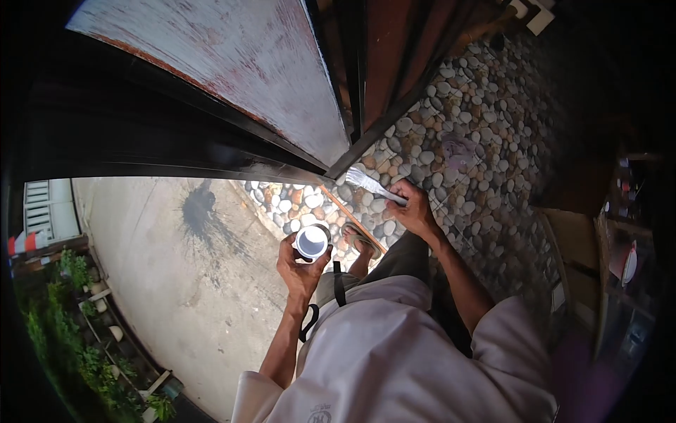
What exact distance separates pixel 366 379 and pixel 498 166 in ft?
4.576

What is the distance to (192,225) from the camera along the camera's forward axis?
1495 millimetres

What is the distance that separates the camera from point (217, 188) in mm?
1447

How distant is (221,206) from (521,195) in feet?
7.042

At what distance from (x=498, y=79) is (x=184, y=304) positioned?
3279mm

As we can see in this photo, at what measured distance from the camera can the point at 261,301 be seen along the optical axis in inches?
58.92

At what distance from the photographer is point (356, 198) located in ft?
4.019

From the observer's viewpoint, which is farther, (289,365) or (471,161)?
(471,161)

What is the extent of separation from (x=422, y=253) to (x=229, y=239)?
1.398 meters

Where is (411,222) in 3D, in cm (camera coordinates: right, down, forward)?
(12.9, 1.0, 37.1)

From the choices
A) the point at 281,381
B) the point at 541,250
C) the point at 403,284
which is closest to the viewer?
the point at 281,381

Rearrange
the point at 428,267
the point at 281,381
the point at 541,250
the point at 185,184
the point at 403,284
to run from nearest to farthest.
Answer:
the point at 281,381 < the point at 403,284 < the point at 428,267 < the point at 541,250 < the point at 185,184

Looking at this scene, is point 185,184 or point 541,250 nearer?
point 541,250

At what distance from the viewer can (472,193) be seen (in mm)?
1119

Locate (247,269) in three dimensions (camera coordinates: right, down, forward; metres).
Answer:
(-0.683, 0.395, 1.476)

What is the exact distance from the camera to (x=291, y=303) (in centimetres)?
38.1

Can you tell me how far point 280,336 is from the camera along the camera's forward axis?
0.358 metres

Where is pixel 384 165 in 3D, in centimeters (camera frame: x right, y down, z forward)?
(25.1, -28.8, 118.1)

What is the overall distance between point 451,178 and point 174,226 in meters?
2.202

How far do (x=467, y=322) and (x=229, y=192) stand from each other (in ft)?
5.188

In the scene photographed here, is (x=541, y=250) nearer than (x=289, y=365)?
No

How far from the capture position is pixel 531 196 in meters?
1.061

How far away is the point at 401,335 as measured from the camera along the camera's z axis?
0.976 feet
